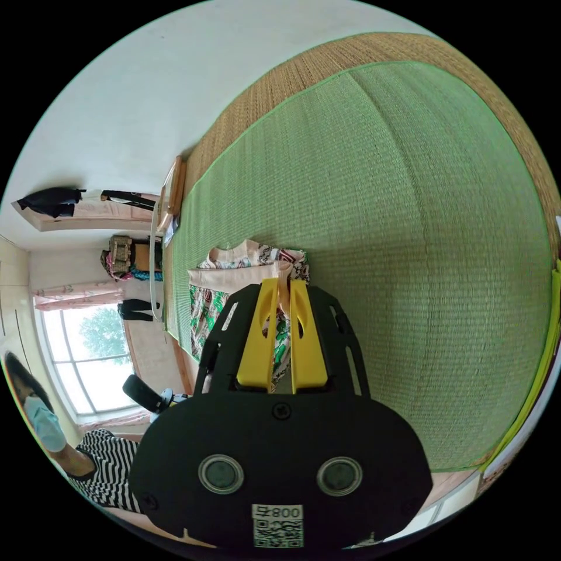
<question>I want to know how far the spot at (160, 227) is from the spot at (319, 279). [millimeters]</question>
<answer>About 941 mm.</answer>
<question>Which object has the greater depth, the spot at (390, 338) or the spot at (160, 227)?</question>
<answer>The spot at (160, 227).</answer>
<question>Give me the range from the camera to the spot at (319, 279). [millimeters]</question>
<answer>About 217 mm.</answer>
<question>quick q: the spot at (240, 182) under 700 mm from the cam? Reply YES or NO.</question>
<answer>YES.</answer>
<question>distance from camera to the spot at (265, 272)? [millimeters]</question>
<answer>About 273 mm.</answer>
